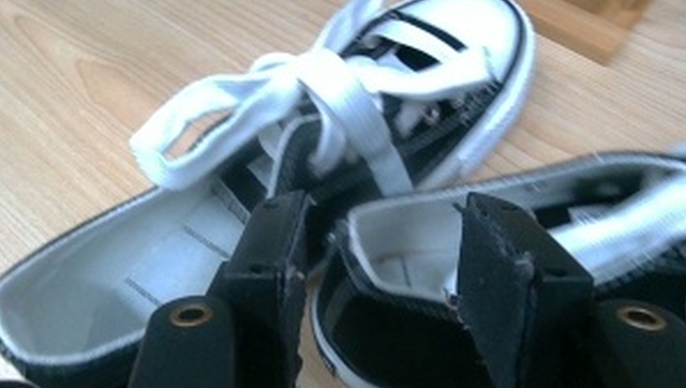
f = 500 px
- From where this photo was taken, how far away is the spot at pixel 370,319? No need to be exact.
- 6 inches
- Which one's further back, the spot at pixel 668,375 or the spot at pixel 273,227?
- The spot at pixel 273,227
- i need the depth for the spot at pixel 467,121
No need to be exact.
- 8 inches
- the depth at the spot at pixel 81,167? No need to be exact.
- 10 inches
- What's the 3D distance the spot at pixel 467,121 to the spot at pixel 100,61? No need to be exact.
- 8 inches
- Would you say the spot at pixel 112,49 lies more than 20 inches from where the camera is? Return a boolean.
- False
